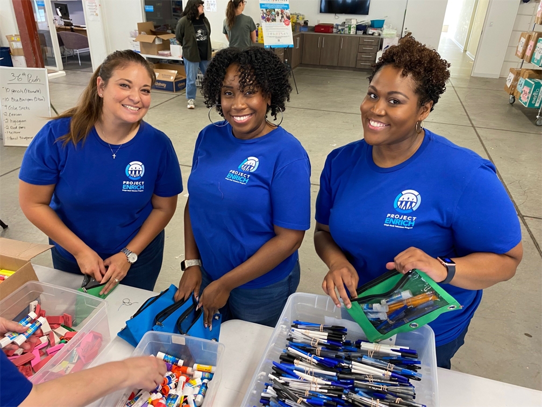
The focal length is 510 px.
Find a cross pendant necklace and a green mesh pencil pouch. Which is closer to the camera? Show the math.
Cross pendant necklace: at (110, 145), depth ≈ 154.0 cm
Green mesh pencil pouch: at (399, 303), depth ≈ 117.8 cm
Depths: 117.8 < 154.0
Closer: green mesh pencil pouch
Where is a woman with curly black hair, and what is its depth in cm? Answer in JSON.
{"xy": [396, 203], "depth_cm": 127.7}
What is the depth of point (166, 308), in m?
1.358
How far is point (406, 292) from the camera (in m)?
1.167
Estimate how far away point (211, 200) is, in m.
1.451
